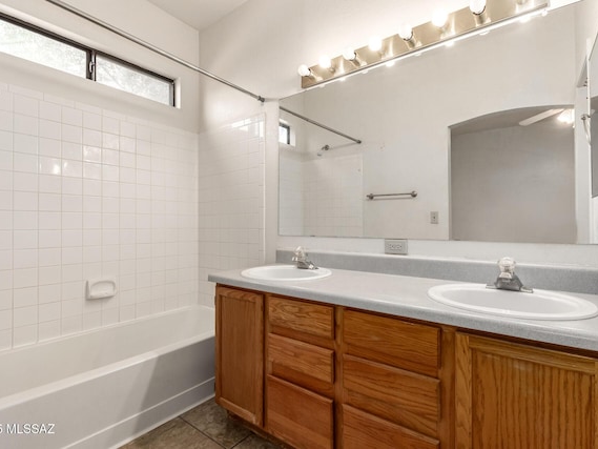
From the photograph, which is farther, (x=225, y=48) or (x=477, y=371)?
(x=225, y=48)

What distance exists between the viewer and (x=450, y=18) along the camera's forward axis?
1.47m

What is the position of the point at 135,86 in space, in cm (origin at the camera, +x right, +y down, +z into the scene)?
(-132, -111, 241)

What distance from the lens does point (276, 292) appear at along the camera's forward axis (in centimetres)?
136

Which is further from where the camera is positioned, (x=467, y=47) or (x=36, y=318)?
(x=36, y=318)

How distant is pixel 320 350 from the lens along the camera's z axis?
123 centimetres

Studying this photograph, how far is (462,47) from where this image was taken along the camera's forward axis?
1.46 m

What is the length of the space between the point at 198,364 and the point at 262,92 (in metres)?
1.95

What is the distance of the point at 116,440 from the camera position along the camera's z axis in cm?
153

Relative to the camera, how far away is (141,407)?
1629 mm

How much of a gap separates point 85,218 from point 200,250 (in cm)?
91

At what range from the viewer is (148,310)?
7.85 ft

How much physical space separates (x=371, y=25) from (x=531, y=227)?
1396 mm

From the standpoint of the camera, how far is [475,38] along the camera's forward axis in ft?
4.67

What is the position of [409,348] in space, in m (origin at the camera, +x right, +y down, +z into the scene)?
(0.37, 0.42, 1.01)

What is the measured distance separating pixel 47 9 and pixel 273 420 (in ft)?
8.93

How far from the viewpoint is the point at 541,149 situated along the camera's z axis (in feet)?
4.13

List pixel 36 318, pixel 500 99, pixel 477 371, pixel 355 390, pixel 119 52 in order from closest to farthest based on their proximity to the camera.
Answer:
pixel 477 371 < pixel 355 390 < pixel 500 99 < pixel 36 318 < pixel 119 52

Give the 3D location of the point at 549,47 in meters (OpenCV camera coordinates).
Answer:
(1.06, -0.75, 1.26)

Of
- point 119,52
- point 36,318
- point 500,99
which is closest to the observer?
point 500,99

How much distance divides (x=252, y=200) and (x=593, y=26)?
195cm

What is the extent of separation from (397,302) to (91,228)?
209 cm

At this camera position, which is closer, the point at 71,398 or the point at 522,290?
the point at 522,290
